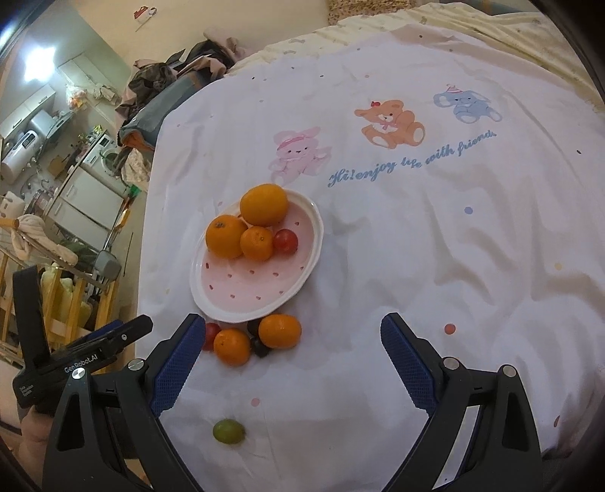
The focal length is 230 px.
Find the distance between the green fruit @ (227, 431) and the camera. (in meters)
In this image, the depth of the green fruit @ (227, 431) is roughly 0.177 meters.
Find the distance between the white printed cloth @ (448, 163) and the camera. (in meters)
In this image, the depth of the white printed cloth @ (448, 163) is roughly 0.238 meters.
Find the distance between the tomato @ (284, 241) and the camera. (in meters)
In this image, the depth of the tomato @ (284, 241) is roughly 0.278 meters.
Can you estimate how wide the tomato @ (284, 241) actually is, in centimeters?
A grasp on the tomato @ (284, 241) requires a jaw opening of about 3.0 centimeters.
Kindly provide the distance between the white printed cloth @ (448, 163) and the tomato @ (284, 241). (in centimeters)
Taking depth into account, the white printed cloth @ (448, 163) and the tomato @ (284, 241) are 23.9 centimeters apart.
